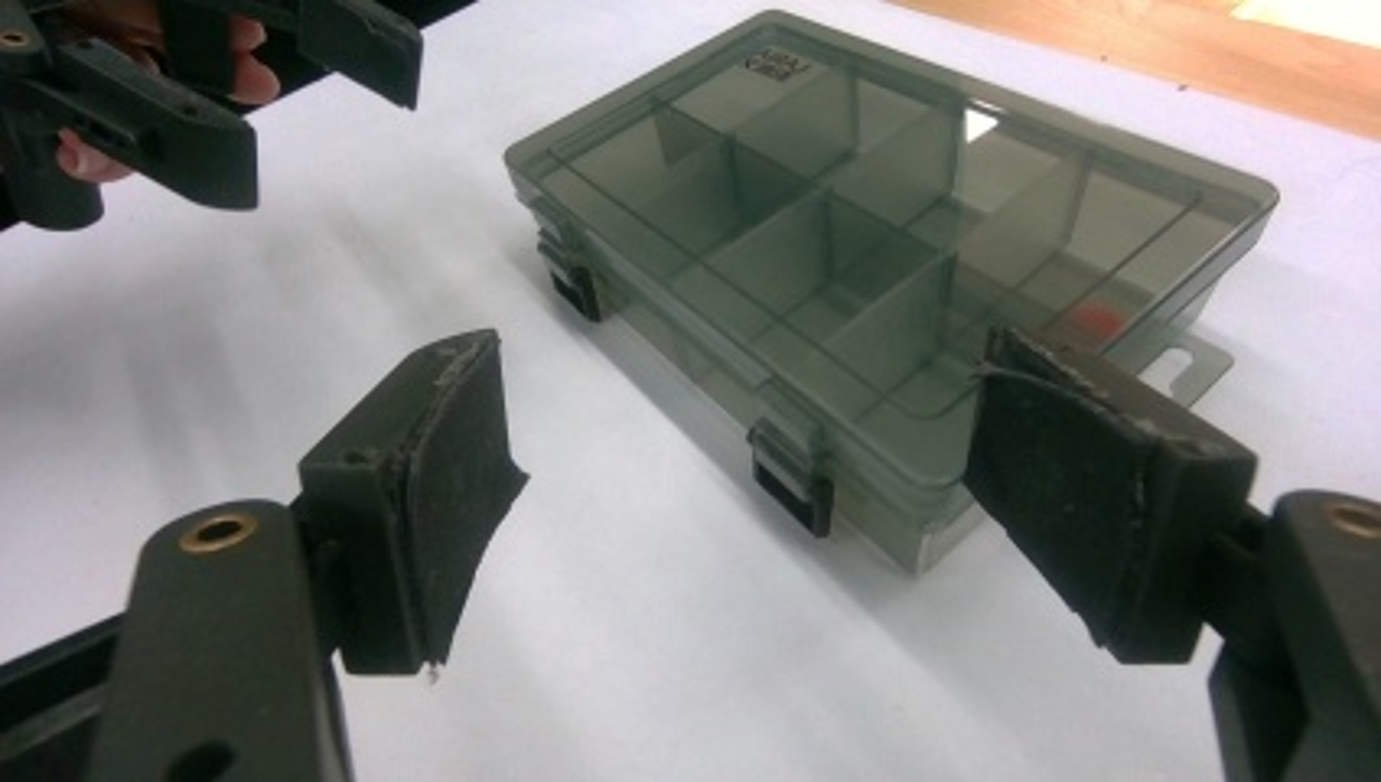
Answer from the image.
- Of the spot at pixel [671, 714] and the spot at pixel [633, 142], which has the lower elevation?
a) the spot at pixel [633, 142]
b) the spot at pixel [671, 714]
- b
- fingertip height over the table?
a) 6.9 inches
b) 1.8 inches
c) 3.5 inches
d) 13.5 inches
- c
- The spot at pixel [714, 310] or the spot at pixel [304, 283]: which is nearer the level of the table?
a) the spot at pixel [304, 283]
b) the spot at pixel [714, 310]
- a
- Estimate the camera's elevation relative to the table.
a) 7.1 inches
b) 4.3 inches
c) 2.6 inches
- a
